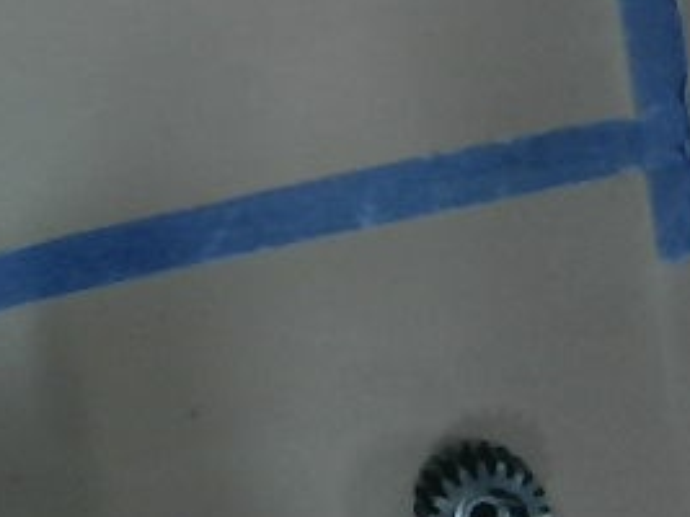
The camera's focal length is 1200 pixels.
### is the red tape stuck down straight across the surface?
the tape is blue, not red

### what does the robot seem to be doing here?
it may be getting ready to pick up the toothed part from the taped surface, but the photo doesn't show for sure.

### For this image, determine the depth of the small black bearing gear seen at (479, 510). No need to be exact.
214 millimeters

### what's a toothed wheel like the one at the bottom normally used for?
it's normally used to pass turning motion from one part of a machine to another.

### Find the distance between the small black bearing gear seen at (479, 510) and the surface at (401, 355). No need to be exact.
30 millimeters

